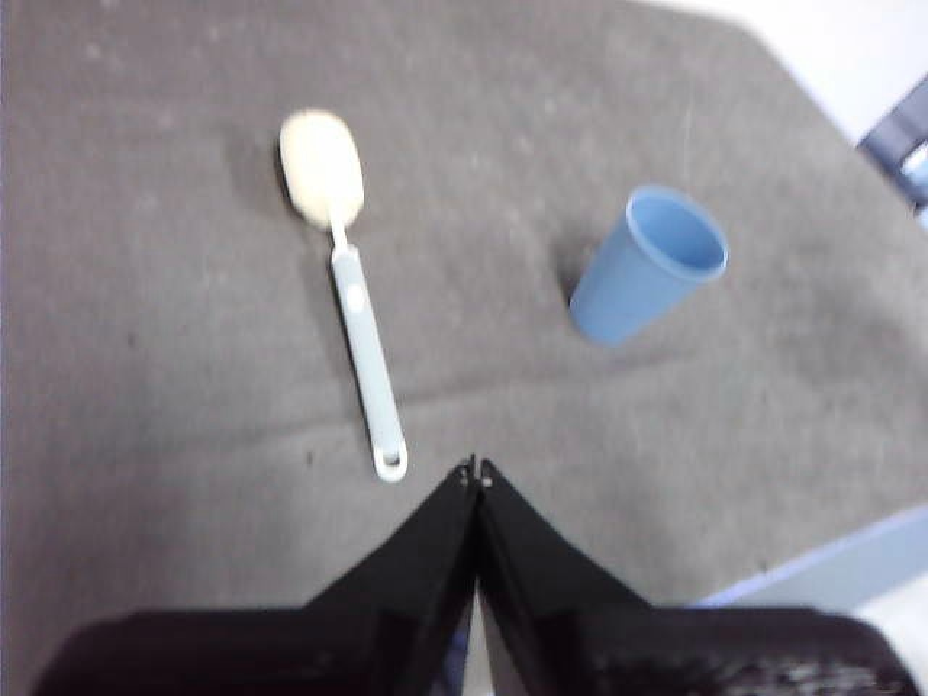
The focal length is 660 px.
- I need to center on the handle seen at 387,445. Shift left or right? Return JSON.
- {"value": "left"}
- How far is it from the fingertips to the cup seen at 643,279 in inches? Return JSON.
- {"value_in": 13.8}
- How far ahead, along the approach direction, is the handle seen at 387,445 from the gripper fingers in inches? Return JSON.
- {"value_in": 9.1}
